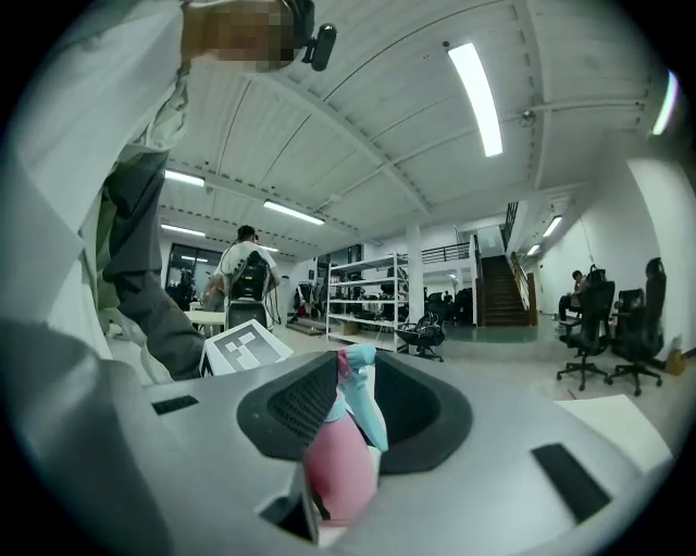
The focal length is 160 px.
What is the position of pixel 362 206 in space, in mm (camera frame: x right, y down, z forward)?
(224, -1308, 3077)

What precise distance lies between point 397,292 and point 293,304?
355.7 cm

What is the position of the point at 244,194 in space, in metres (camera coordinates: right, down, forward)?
(-1.776, -1.309, 2.295)

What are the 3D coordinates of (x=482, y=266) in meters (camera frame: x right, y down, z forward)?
(3.552, -0.189, 3.767)

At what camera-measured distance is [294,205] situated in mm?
2936

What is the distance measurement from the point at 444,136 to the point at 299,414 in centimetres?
241.5

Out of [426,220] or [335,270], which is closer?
[426,220]

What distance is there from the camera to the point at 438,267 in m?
4.365

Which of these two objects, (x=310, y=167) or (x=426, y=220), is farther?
(x=426, y=220)

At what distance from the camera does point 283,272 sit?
5.028m

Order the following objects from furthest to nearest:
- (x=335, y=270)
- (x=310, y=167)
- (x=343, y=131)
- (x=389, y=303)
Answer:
(x=335, y=270) → (x=389, y=303) → (x=310, y=167) → (x=343, y=131)

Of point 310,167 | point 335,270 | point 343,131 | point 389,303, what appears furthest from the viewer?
point 335,270

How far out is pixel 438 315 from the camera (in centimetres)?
236.1

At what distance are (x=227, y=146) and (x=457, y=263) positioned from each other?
5.435 m

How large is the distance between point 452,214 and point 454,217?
124 millimetres

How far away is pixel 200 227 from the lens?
3.181 m

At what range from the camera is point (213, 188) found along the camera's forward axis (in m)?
2.205

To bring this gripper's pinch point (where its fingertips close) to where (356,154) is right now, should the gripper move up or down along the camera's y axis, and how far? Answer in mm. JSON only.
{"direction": "up", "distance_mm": 1587}

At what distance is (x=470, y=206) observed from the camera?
8.012 ft

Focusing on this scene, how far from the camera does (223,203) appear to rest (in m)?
2.660

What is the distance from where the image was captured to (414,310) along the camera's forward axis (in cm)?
301.3

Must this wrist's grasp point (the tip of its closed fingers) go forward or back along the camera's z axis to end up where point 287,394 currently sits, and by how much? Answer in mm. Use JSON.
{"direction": "back", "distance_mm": 45}

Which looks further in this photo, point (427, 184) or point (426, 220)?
point (426, 220)

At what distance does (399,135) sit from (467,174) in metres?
1.281

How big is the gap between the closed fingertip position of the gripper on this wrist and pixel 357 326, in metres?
3.840

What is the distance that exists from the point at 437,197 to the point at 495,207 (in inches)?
41.14

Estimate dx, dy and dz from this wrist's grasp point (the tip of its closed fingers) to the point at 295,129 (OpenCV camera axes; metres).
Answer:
(-0.624, -1.680, 1.343)
